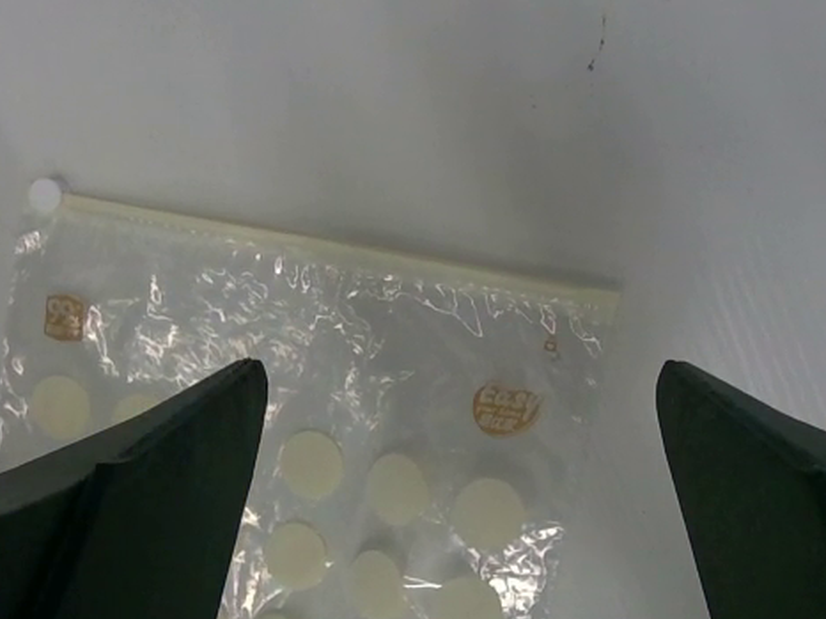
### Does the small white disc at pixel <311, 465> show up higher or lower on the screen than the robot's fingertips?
The small white disc at pixel <311, 465> is lower in the picture.

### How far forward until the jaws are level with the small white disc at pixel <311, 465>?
I'd say 56mm.

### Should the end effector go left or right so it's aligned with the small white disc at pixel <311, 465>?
The small white disc at pixel <311, 465>? left.

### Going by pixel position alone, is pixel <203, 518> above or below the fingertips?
In the image, pixel <203, 518> is below the fingertips.

